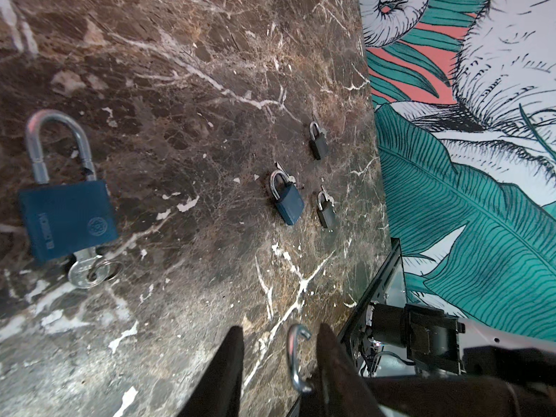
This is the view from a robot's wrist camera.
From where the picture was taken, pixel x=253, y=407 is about 9.7 inches away.
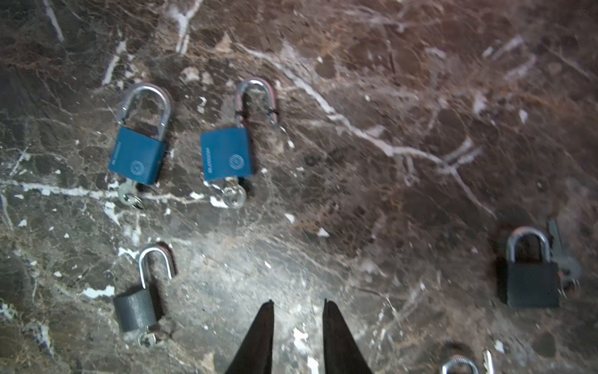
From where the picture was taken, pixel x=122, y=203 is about 7.1 inches away.
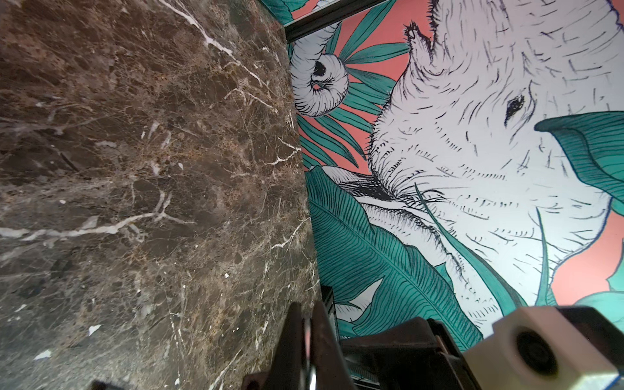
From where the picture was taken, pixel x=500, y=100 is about 18.5 inches away.
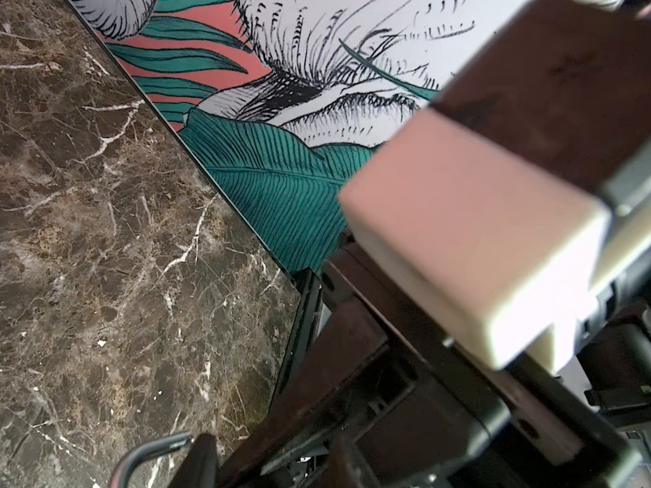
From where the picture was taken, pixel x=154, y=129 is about 20.1 inches away.
